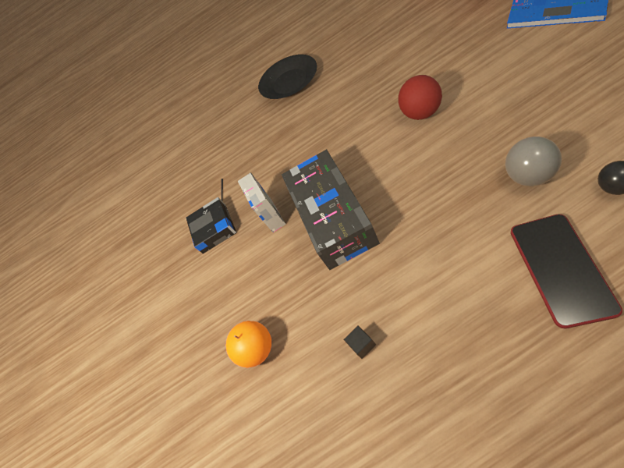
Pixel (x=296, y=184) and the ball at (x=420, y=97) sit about 0.245m from each other.
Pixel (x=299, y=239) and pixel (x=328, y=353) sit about 0.197m from each other.
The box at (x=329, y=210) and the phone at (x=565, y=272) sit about 0.309m from each other.
